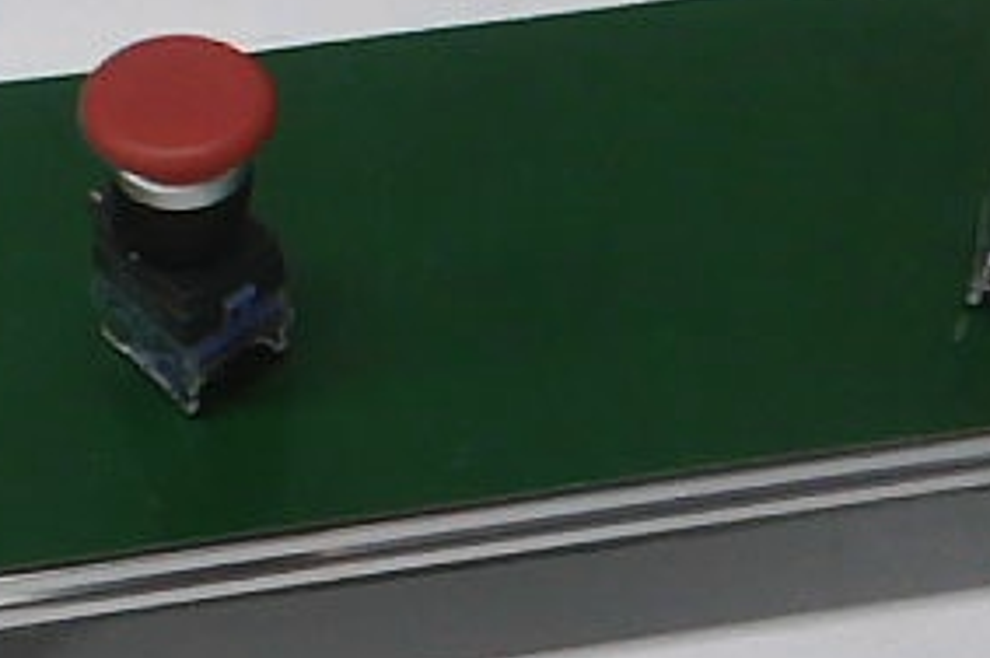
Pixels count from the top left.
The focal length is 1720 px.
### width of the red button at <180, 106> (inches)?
1.5 inches, roughly.

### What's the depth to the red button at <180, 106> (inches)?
It's 13.3 inches away.

